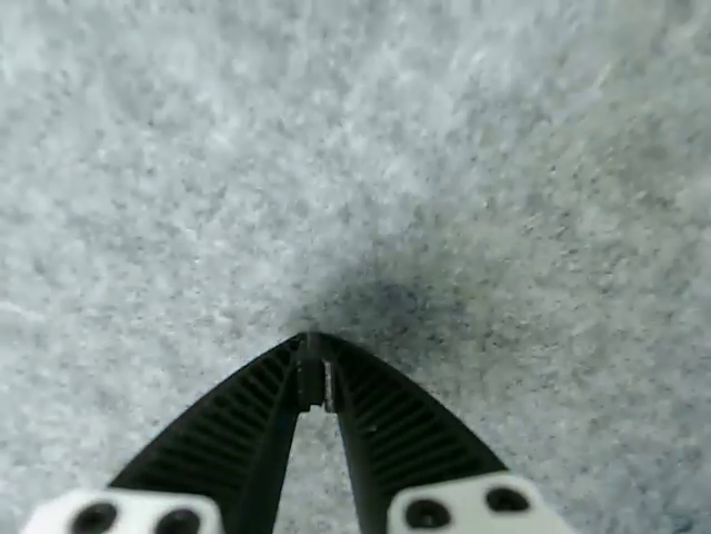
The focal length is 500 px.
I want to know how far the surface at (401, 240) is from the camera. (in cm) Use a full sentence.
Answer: The surface at (401, 240) is at a depth of 11.5 centimetres.
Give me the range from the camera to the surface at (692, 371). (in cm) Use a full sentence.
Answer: Measured from the camera, the surface at (692, 371) is 13.0 centimetres away.
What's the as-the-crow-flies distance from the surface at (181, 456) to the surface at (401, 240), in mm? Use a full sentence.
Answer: The 3D distance between the surface at (181, 456) and the surface at (401, 240) comes to 63 millimetres.
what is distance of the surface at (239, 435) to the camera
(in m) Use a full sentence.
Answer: From the lens, the surface at (239, 435) is about 0.091 metres away.
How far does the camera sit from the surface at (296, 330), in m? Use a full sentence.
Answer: The range from the camera to the surface at (296, 330) is 0.125 metres.
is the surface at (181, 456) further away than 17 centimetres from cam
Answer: no
